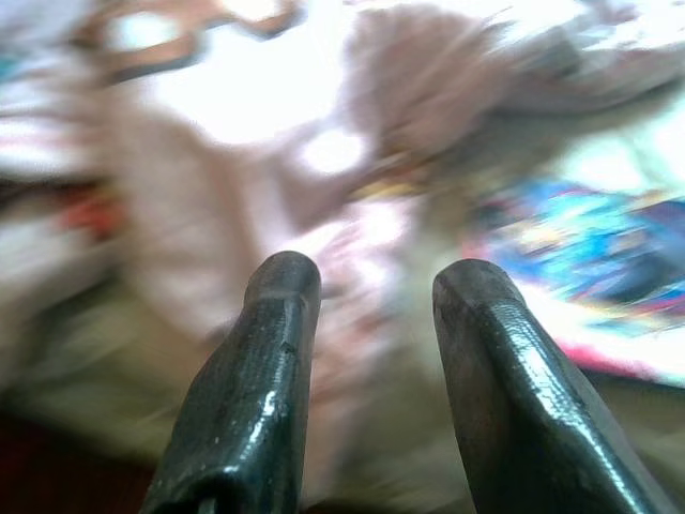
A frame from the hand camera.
distance from the point at (168, 46) to the point at (135, 77) (inches)	1.3
depth reading for the point at (596, 324) (inches)	10.4
the point at (222, 297) depth value (inches)	10.1
3D dist the point at (120, 85) to the point at (545, 247) (inches)	11.7
the point at (135, 77) camera depth (inches)	10.8
the point at (363, 399) depth from viewpoint (inches)	10.9
d(the point at (222, 297), the point at (596, 324)) (inches)	8.9
camera depth of the point at (545, 247) (inches)	11.7
